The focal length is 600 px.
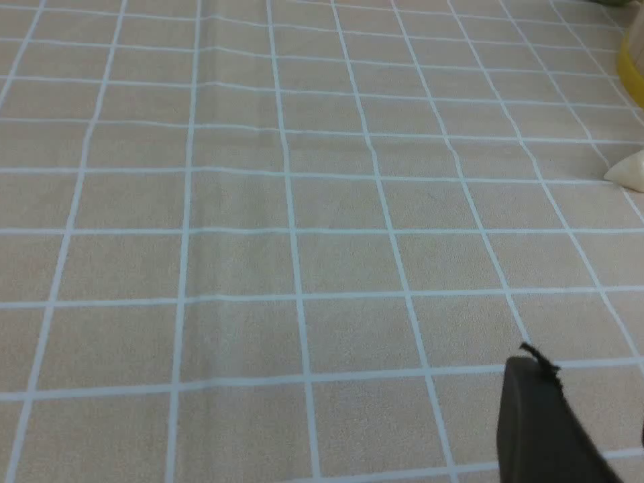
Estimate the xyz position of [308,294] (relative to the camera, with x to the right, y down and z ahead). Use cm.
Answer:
(-0.5, 2.2, 25.5)

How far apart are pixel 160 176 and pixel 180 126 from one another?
1.66 inches

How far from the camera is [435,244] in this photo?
285 millimetres

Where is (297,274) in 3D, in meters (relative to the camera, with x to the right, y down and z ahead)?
(-0.010, 0.014, 0.262)

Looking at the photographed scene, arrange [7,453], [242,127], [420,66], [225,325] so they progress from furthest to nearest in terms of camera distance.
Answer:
[420,66] > [242,127] > [225,325] > [7,453]

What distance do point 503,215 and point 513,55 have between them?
0.180 meters

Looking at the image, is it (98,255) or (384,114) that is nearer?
(98,255)

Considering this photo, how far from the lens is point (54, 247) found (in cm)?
25.9

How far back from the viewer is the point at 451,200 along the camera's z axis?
30.9 cm

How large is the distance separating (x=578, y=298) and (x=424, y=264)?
0.237 feet

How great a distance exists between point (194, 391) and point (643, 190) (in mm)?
269

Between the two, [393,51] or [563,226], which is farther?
[393,51]

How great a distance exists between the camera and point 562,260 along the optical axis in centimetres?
28.7

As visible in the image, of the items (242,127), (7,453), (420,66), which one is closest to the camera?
(7,453)

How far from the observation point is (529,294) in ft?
0.883

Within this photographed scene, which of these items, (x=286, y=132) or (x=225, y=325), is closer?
(x=225, y=325)

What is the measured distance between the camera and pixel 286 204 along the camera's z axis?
0.293 metres

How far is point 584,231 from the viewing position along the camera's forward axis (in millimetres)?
304

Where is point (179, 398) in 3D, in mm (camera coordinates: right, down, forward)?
(-50, 55, 216)

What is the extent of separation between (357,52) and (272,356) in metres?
0.247

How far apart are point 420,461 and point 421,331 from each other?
0.056 m

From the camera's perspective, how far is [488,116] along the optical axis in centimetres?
37.1

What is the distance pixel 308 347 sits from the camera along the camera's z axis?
0.236 m
